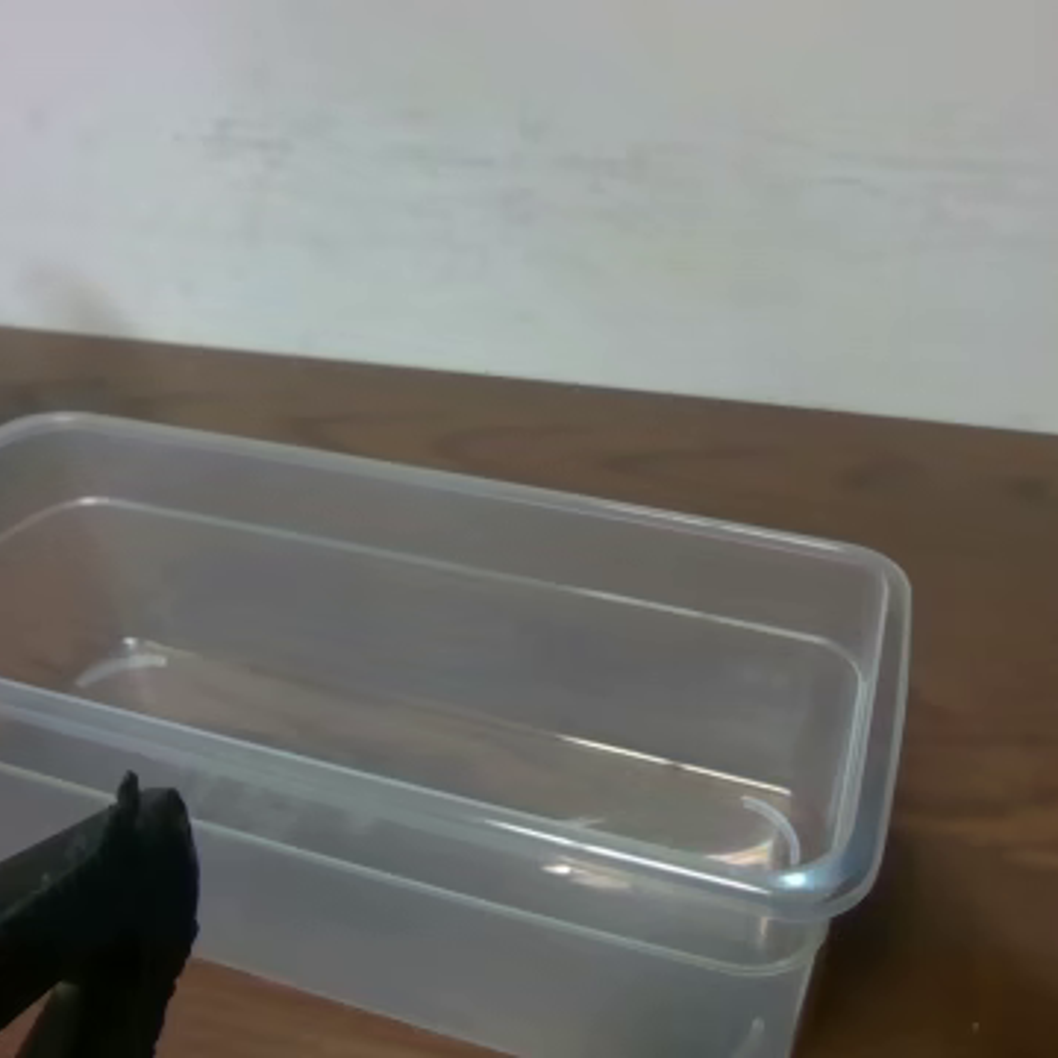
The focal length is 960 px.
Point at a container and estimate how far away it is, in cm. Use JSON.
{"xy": [512, 706], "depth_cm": 34.9}
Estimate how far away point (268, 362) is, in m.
0.652
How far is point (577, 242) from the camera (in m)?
0.583
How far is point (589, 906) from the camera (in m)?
0.198
